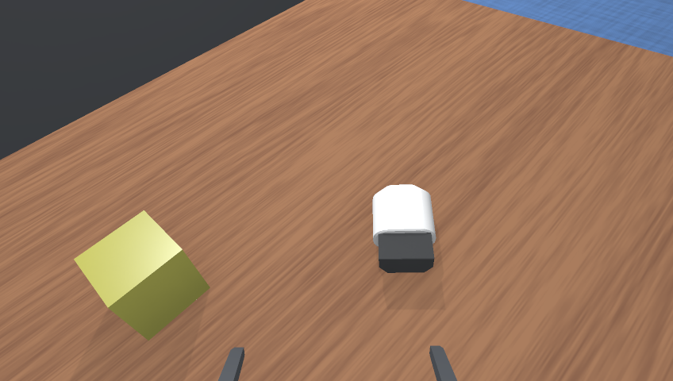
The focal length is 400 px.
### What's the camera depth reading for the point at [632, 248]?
around 17.9 centimetres

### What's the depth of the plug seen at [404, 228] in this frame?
around 17.9 centimetres

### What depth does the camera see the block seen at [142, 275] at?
around 15.8 centimetres

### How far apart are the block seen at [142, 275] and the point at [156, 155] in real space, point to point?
around 12.1 centimetres

